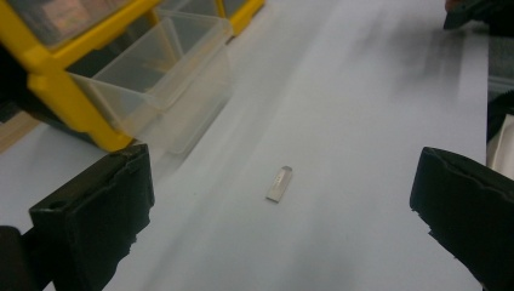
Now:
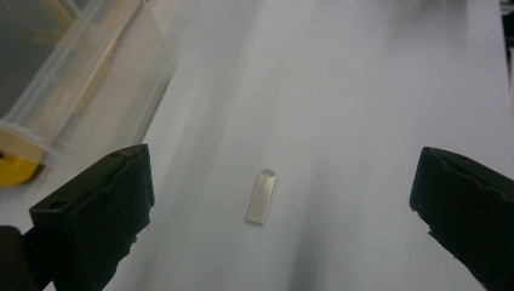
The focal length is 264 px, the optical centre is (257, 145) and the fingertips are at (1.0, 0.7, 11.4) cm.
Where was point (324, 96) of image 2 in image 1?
[340, 121]
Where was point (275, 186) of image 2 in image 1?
[292, 178]
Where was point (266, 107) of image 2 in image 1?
[294, 125]
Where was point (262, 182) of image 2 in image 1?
[282, 174]
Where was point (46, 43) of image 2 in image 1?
[151, 68]
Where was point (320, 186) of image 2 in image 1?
[326, 182]
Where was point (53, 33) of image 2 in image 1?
[158, 62]
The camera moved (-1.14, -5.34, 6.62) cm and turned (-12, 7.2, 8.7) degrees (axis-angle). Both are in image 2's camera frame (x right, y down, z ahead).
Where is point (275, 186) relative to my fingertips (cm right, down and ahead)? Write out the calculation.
In image 1: (292, 178)
Lens distortion: small
With the camera's turn undone = (292, 178) rotated by (12, -7.2, -8.7) degrees = (259, 119)
Disparity in y = 119 − 186 = -67 px
Pixels from centre = 119 − 145 = -26 px
Depth = (focal length × move down − pixels from centre × move ahead) ÷ disparity = (264 × (-5.34) − (-26) × 6.62) ÷ (-67) = (-1409.76 − (-172.12)) ÷ (-67) = -1237.64 ÷ (-67) = 18.5 cm
Right of the camera = (x − centre x) × depth ÷ focal length = (275 − 257) × 18.5 ÷ 264 = 1.3 cm
Down from the camera = (y − centre y) × depth ÷ focal length = (186 − 145) × 18.5 ÷ 264 = 2.9 cm
From the fingertips = (right, down, depth) − fingertips = (1.3, 2.9, 18.5) − (1.0, 0.7, 11.4) = (0.3, 2.2, 7.1) cm
Would closing now pinch that exact spot? no
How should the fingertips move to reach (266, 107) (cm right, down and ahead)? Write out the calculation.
In image 1: (294, 125)
Lens distortion: small
With the camera's turn undone = (294, 125) rotated by (12, -7.2, -8.7) degrees = (254, 65)
Disparity in y = 65 − 107 = -42 px
Pixels from centre = 65 − 145 = -80 px
Depth = (focal length × move down − pixels from centre × move ahead) ÷ disparity = (264 × (-5.34) − (-80) × 6.62) ÷ (-42) = (-1409.76 − (-529.6)) ÷ (-42) = -880.16 ÷ (-42) = 21.0 cm
Right of the camera = (x − centre x) × depth ÷ focal length = (266 − 257) × 21.0 ÷ 264 = 0.7 cm
Down from the camera = (y − centre y) × depth ÷ focal length = (107 − 145) × 21.0 ÷ 264 = -3.0 cm
From the fingertips = (right, down, depth) − fingertips = (0.7, -3.0, 21.0) − (1.0, 0.7, 11.4) = (-0.3, -3.7, 9.6) cm
Would closing now pinch that exact spot? no
